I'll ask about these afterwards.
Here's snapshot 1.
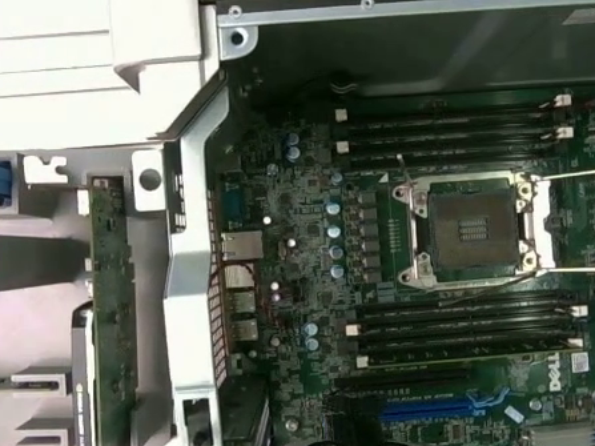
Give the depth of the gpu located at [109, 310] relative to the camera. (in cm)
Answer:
~30.1cm
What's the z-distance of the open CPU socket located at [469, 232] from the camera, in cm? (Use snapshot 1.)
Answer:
~34.2cm
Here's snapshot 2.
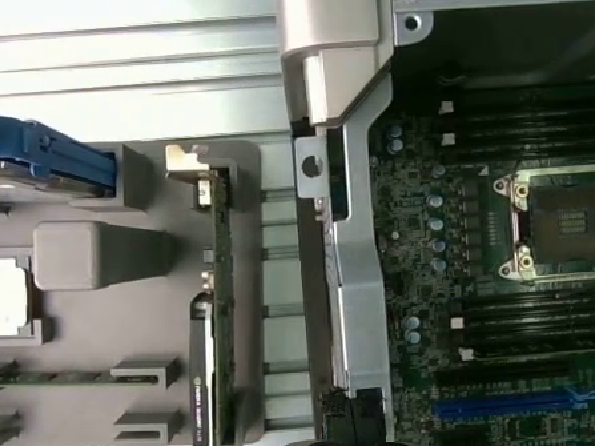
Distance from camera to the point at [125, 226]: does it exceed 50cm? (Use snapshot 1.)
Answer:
no
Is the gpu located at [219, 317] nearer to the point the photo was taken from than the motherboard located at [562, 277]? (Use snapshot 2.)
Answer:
yes
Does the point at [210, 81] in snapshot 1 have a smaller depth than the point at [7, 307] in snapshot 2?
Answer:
yes
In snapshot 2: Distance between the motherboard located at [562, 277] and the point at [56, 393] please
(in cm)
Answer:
~35.1cm
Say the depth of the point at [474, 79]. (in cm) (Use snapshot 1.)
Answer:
~32.6cm
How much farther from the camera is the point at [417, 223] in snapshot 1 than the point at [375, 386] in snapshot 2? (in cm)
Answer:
15.1cm
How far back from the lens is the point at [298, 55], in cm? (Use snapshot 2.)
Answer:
~20.4cm
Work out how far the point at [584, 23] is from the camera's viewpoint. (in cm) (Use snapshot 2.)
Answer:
~23.0cm
